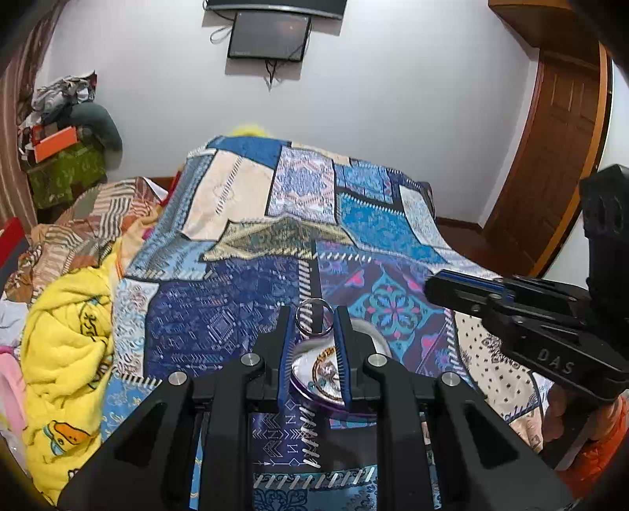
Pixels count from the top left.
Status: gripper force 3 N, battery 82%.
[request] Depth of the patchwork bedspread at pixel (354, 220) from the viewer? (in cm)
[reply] 60.7 cm
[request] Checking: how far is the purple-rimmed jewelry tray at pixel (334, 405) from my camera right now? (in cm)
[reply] 16.8 cm
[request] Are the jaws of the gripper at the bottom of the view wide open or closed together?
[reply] The jaws are partly closed, with a narrow gap left between them.
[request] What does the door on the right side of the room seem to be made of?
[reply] The door seems to be made of wood.
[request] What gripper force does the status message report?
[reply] The reported gripper force is 3 N.
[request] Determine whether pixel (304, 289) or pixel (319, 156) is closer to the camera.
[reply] pixel (304, 289)
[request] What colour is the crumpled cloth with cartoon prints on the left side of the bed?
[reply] The cloth is yellow.
